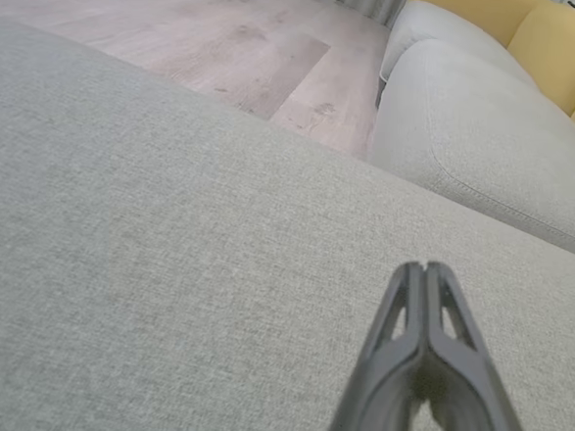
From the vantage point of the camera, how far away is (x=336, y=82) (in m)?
1.84

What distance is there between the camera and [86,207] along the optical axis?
240 mm

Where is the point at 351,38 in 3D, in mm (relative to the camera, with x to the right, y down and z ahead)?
(334, -937, 2575)

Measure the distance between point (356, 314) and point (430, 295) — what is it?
0.483ft

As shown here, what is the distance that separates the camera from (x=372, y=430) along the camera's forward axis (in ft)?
0.20

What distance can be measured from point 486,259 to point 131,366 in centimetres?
23.6

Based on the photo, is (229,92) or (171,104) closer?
(171,104)

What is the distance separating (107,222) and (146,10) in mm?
1639

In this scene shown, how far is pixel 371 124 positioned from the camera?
5.290 ft

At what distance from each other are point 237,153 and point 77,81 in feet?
0.36

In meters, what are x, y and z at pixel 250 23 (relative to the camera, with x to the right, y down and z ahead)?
(-0.137, -0.762, 2.041)

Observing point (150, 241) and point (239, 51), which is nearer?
point (150, 241)

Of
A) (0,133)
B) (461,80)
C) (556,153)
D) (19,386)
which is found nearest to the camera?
(19,386)

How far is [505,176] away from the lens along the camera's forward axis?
1.969 feet

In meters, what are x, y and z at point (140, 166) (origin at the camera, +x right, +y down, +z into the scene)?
(-0.074, -0.026, 0.282)

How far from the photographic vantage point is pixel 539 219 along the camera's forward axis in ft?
1.86

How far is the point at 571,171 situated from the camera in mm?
681

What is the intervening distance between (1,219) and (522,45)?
99.37 inches

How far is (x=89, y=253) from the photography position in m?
0.22

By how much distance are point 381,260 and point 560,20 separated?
2132mm

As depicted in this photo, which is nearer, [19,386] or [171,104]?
[19,386]

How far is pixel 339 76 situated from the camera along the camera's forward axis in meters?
1.93

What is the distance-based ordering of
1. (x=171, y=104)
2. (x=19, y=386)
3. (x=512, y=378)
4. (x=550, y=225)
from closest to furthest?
(x=19, y=386) < (x=512, y=378) < (x=171, y=104) < (x=550, y=225)
